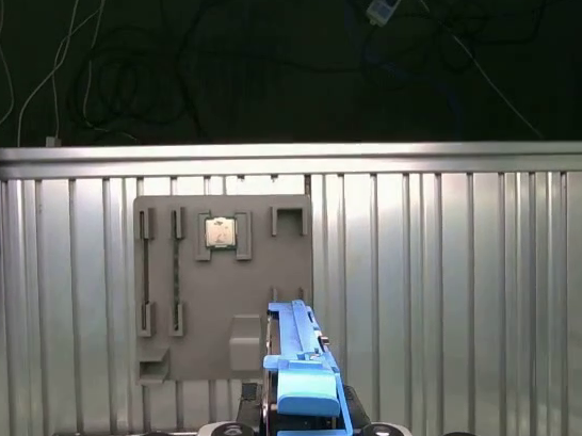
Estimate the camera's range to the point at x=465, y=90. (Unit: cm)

roughly 134.9 centimetres

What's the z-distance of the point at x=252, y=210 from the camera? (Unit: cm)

roughly 48.8 centimetres

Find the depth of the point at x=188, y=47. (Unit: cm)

roughly 130.4 centimetres

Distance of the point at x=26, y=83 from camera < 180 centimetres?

yes

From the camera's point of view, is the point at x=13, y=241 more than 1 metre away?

no

